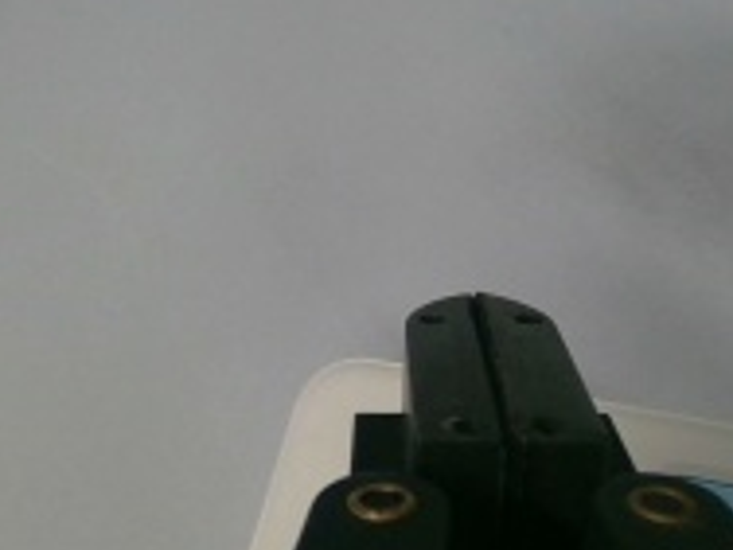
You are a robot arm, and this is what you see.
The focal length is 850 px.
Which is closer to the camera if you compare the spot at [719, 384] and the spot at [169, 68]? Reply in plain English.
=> The spot at [719, 384] sits closer.
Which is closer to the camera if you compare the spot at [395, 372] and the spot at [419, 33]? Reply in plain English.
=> The spot at [395, 372] sits closer.
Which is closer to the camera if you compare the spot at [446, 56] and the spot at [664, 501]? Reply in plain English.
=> The spot at [664, 501] sits closer.
